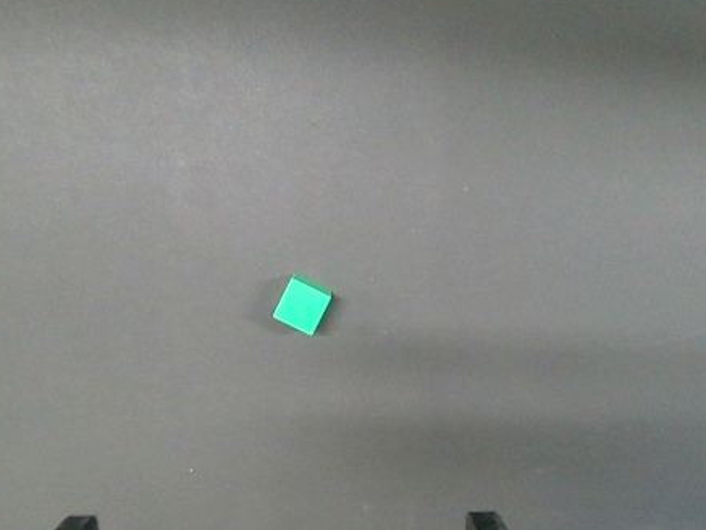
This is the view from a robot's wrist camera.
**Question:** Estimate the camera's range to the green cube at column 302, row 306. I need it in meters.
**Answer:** 0.494 m

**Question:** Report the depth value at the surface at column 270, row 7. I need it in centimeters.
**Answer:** 50.4 cm

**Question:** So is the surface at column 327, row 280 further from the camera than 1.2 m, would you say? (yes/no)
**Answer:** no

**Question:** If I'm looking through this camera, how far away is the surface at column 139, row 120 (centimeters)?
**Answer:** 50.8 cm

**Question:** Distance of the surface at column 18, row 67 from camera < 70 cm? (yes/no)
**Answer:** yes

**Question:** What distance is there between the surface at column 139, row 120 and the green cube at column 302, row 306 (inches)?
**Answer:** 7.9 in

